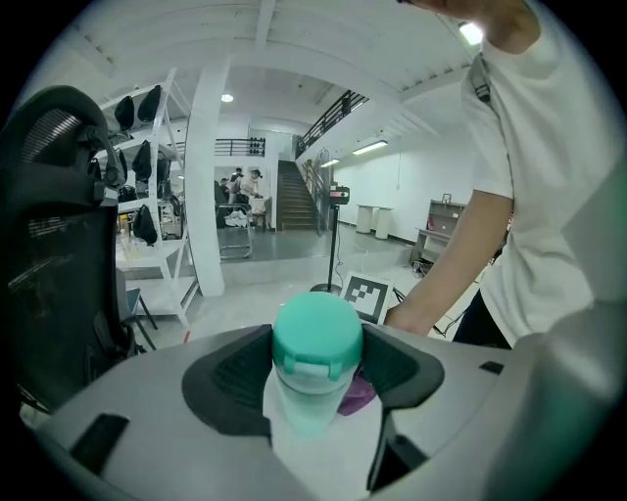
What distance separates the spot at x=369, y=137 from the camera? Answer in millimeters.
3200 mm
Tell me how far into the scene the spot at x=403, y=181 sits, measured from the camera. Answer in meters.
3.037 m
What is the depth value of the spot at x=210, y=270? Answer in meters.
1.351 m
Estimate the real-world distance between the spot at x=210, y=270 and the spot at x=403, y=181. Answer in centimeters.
405.4 cm
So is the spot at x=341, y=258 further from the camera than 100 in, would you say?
no
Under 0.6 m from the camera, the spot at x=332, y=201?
no
